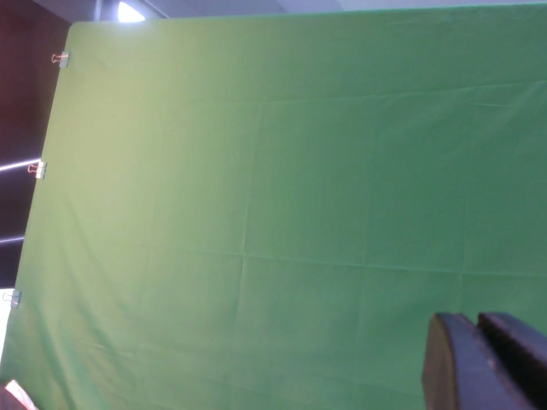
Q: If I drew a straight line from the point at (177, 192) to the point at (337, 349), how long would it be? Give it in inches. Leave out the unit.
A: 14.3
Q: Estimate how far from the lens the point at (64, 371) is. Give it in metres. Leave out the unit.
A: 0.903
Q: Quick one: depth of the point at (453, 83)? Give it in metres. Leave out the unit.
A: 0.679
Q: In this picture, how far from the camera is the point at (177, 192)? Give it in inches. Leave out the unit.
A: 33.6
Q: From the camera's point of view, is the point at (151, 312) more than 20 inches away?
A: yes
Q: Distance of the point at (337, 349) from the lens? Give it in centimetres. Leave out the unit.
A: 69.5
